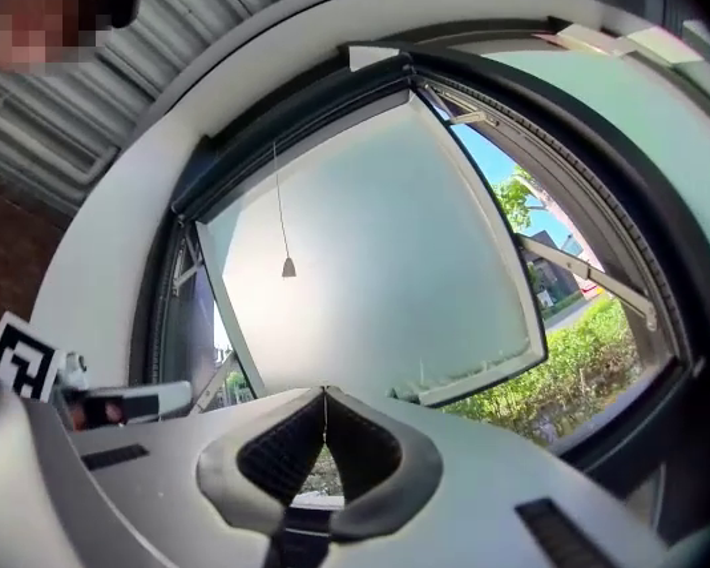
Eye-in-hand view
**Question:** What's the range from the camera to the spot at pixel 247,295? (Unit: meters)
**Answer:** Approx. 0.558 m

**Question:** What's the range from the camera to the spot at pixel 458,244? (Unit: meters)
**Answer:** Approx. 0.467 m

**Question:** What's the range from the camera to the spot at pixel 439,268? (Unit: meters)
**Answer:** Approx. 0.475 m

